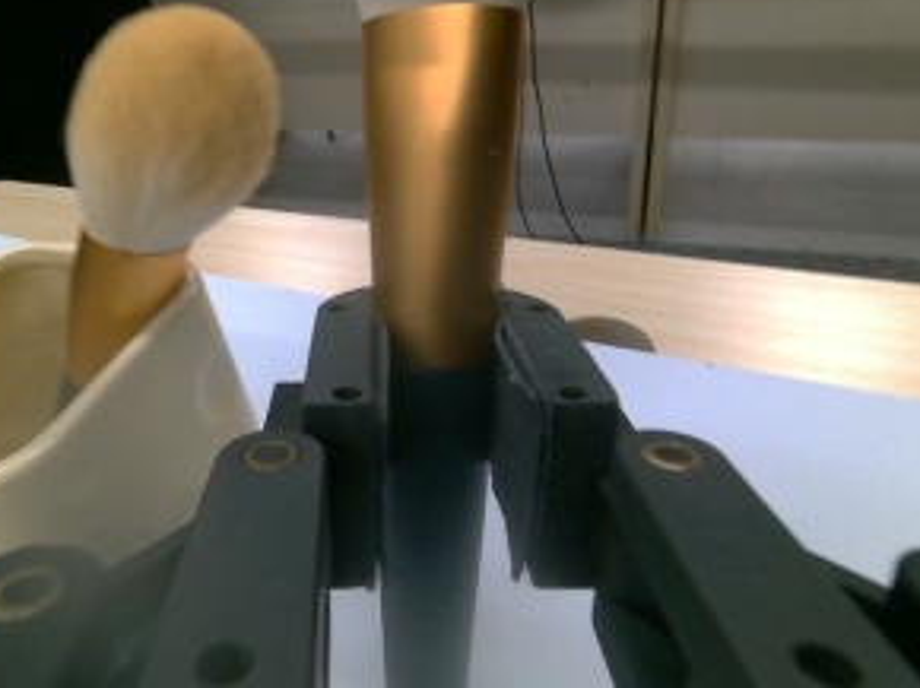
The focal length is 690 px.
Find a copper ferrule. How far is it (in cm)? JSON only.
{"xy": [442, 49], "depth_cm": 7.1}
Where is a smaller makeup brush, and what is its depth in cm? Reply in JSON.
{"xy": [176, 99], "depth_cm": 13.6}
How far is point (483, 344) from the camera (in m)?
0.080
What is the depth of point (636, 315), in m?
0.336
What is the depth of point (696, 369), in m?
0.270
